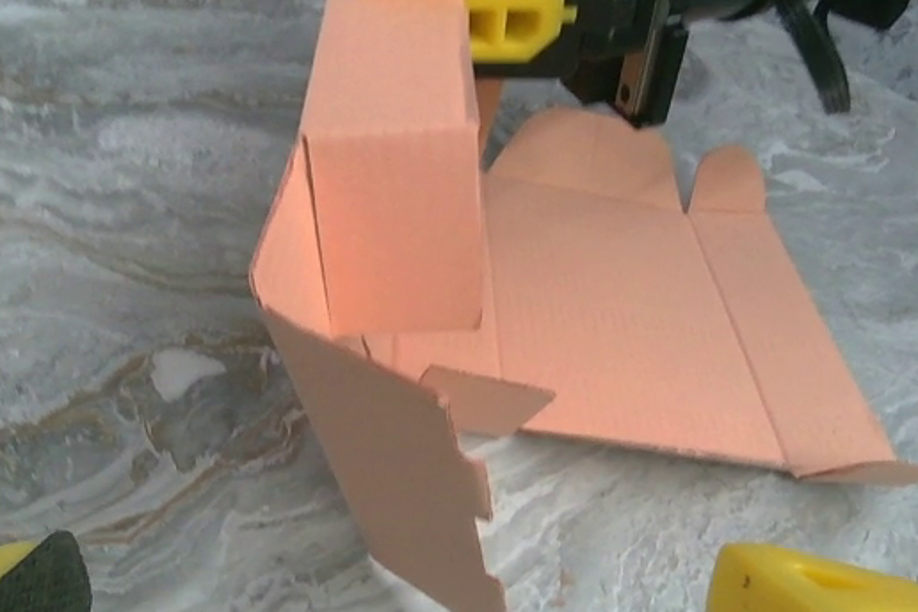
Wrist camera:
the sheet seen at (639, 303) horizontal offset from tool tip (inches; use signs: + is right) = 4.0
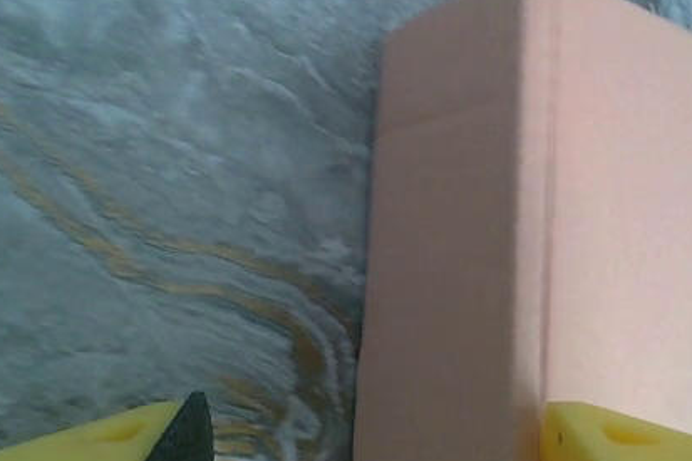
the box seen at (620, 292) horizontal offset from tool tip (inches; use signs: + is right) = 1.6
